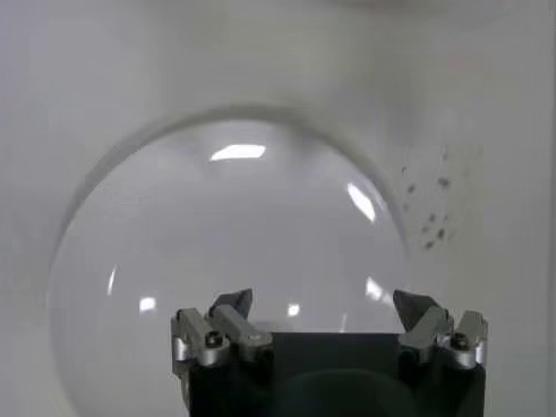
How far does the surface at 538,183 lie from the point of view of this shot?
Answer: ~419 mm
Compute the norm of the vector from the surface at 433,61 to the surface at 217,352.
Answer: ~390 mm
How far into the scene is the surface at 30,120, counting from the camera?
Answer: ~334 mm
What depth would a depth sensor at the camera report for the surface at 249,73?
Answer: ~366 mm
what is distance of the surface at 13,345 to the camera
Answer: ~327 mm
